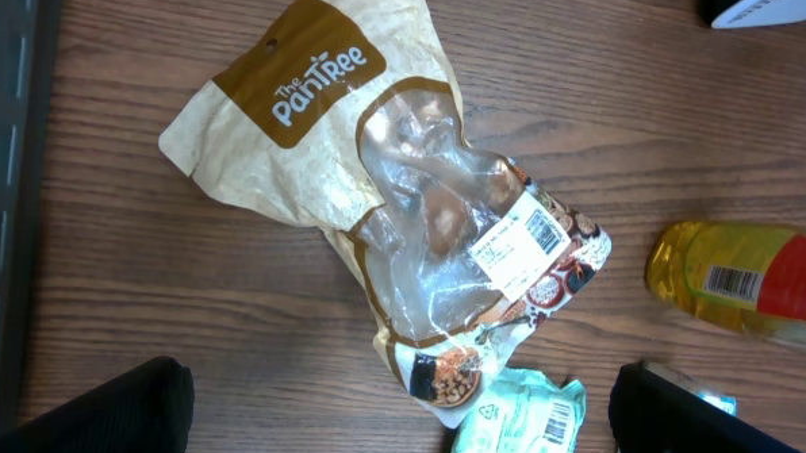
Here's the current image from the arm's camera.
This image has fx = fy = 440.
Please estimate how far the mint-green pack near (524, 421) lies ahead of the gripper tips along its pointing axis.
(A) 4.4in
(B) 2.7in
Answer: A
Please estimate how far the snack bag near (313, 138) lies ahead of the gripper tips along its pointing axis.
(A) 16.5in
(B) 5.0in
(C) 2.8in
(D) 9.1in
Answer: B
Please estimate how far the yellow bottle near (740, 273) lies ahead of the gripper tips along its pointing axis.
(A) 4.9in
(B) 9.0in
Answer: A
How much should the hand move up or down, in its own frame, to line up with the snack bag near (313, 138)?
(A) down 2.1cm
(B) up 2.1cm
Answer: B
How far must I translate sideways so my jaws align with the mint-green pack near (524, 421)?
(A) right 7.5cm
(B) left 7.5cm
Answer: A
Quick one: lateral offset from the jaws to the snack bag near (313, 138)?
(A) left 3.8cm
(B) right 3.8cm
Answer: A
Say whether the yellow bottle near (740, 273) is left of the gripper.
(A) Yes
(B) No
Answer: B
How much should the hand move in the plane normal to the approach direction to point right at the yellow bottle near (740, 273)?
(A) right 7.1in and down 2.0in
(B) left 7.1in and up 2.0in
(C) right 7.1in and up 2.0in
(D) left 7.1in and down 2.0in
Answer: A
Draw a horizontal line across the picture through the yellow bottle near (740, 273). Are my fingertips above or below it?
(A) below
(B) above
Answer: A
